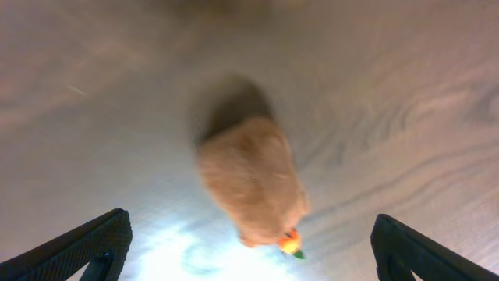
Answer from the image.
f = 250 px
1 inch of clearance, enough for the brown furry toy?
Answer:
nope
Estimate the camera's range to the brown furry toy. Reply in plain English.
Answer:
Its depth is about 7.1 inches.
